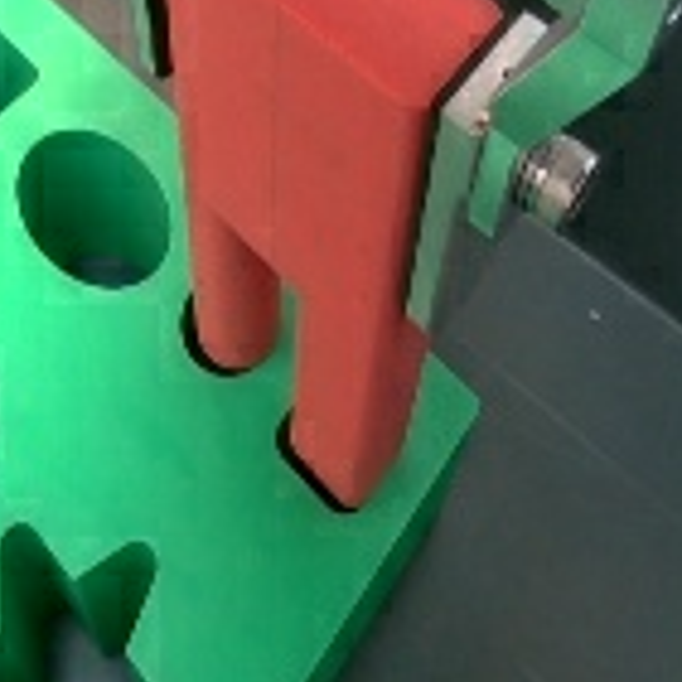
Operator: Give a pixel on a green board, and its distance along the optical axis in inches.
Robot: (239,607), 6.9 inches
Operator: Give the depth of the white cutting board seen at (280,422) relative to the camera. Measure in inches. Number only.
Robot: Not visible
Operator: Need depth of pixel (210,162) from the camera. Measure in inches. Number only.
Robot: 5.9
